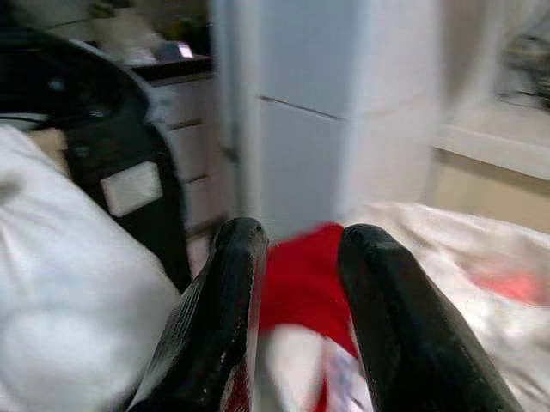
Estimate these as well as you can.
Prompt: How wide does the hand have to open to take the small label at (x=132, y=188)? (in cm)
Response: approximately 5 centimetres

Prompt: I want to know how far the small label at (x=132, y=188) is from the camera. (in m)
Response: approximately 0.43 metres

